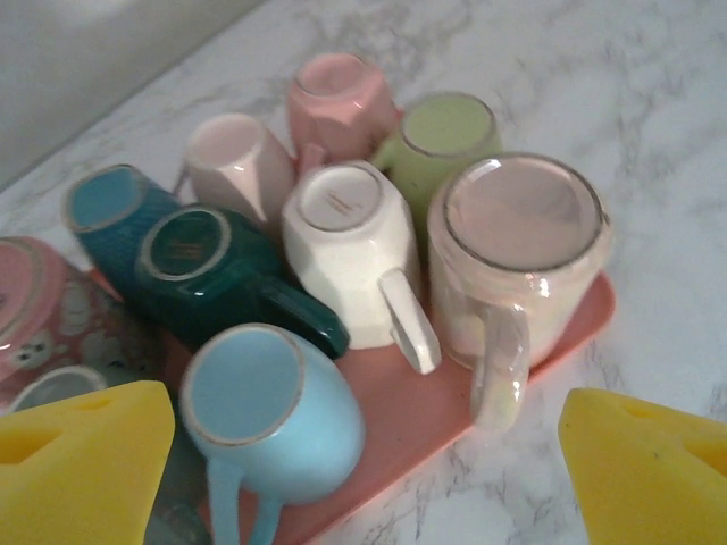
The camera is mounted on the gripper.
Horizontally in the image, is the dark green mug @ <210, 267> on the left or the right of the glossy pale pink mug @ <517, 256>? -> Left
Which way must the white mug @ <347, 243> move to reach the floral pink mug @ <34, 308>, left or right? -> Left
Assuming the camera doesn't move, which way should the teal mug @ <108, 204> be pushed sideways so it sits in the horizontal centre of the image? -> Right
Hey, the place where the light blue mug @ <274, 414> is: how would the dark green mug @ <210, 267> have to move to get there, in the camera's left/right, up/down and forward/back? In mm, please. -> Right by 39 mm, down by 62 mm, back by 35 mm
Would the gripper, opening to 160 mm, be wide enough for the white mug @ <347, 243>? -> Yes
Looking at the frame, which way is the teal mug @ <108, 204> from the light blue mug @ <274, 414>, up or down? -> Up
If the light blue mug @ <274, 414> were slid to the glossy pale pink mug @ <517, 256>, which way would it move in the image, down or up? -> Up
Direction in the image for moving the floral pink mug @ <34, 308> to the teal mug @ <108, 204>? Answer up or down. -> Up
